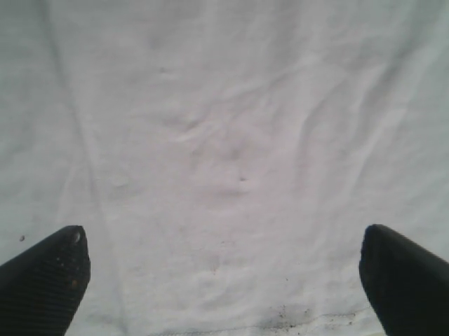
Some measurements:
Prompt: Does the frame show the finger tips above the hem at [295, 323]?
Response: Yes.

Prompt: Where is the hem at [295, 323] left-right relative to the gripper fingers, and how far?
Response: Right 48mm.

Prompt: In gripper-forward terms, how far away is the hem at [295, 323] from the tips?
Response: ~80mm.

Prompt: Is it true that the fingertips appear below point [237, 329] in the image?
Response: No.

